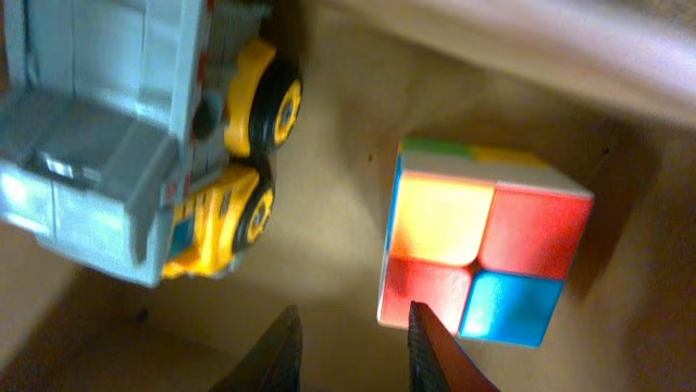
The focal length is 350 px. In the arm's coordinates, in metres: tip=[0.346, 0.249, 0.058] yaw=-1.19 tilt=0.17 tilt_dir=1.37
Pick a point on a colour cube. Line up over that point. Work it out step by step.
Colour cube: pixel (489, 216)
Spot straight below the gripper: (366, 226)
Offset right in the picture ~ 0.038 m
Offset up in the picture ~ 0.027 m
Picture right, in the arm's axes = (cos(yaw), sin(yaw)) = (cos(-1.19), sin(-1.19)) = (0.372, -0.928)
Picture up, in the arm's axes = (-sin(yaw), cos(yaw)) = (0.928, 0.372)
Move = offset right * picture right + offset up * picture up = 0.038 * (0.372, -0.928) + 0.027 * (0.928, 0.372) = (0.039, -0.025) m
Target = tip + move = (0.346, 0.249) + (0.039, -0.025) = (0.385, 0.224) m
Length of the move = sqrt(0.039**2 + (-0.025)**2) = 0.046 m
Lined up before moving (within 0.02 m)? 0.046 >= 0.02, so no
